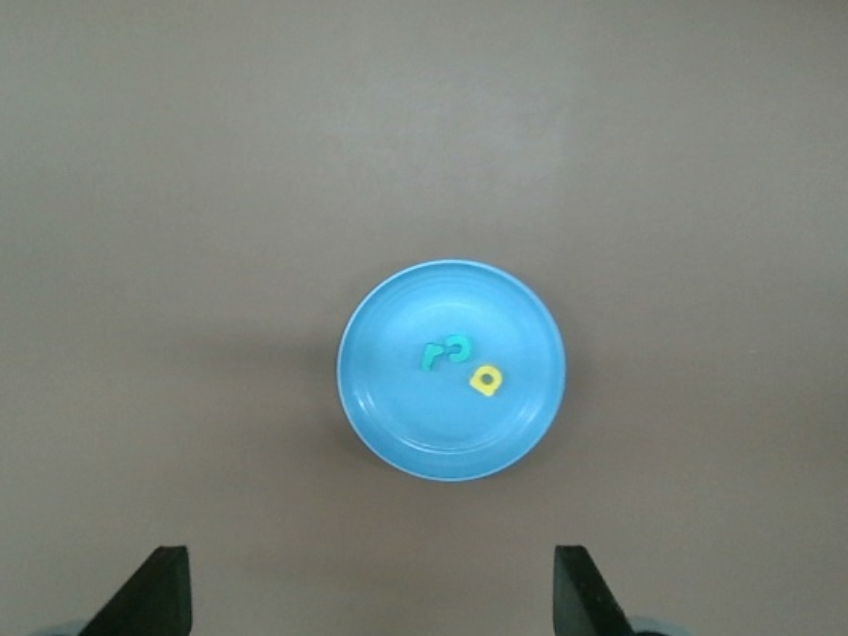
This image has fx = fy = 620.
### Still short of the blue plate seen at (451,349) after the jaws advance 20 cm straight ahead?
Yes.

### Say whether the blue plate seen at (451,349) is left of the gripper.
No.

